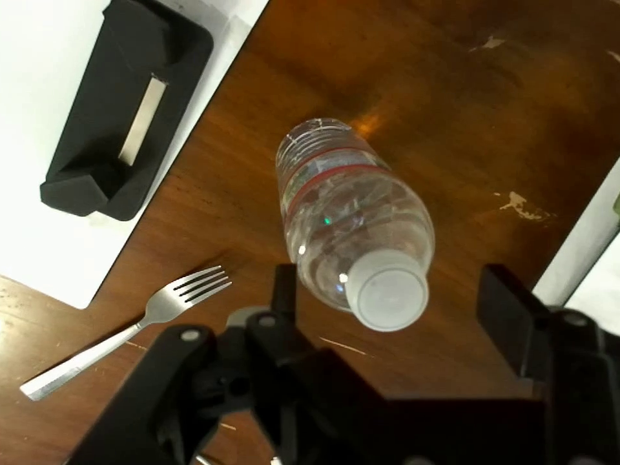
Q1. Give the depth of pixel column 276, row 61 relative to the camera. In inches, please. A rough figure will do. Answer in a sentence.
A1. The camera is 12 in from pixel column 276, row 61.

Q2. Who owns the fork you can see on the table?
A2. I can't tell who owns the fork from a photo.

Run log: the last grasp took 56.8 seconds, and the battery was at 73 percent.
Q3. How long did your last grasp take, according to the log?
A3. The last grasp took 56.8 seconds.

Q4. I need to know which of the white cap at column 391, row 299 and pixel column 196, row 391 is farther from the camera. Answer in a sentence.
A4. The white cap at column 391, row 299 lies farther out.

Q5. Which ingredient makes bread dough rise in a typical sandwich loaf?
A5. Yeast.

Q6. What's the camera depth reading for pixel column 130, row 27 (inches)? A rough figure will do. Tell me briefly.
A6. Estimated at 10 in.

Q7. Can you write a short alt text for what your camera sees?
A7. A clear plastic bottle stands on a wooden table near a fork, with a gripper's fingers in the foreground.

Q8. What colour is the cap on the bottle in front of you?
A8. The bottle's cap is white.

